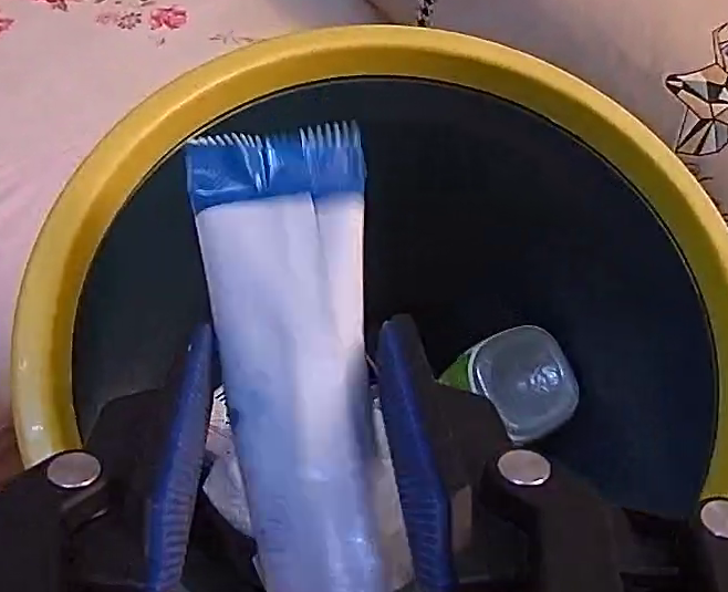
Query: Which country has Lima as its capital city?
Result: Lima is the capital of Peru.
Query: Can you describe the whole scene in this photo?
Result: A gripper with blue-padded jaws is positioned over a round, dark container with a yellow rim, with a long white wrapper or tube with a blue serrated end between its jaws. Inside the container are a clear item with some green on it and some crumpled whitish material. Pale fabric with pink flowers and a surface with a black geometric design can be seen around it.
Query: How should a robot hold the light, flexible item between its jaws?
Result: Grip it gently but firmly around the middle so it doesn't slip or get squashed.
Query: Depth reading at point (407, 238)?
Result: The depth of point (407, 238) is 11.9 inches.
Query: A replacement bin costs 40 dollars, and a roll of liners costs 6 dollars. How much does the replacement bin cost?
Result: 40 dollars
Query: Which has the larger distance to the camera, point (73, 591) or the yellow-rimmed dark trash bin at (724, 267)?
Result: As for point (73, 591) and the yellow-rimmed dark trash bin at (724, 267), the farther away is the yellow-rimmed dark trash bin at (724, 267).
Query: Which is closest to the camera between point (35, 28) and point (662, 559)?
Result: Of point (35, 28) and point (662, 559), the shallower in depth is point (662, 559).
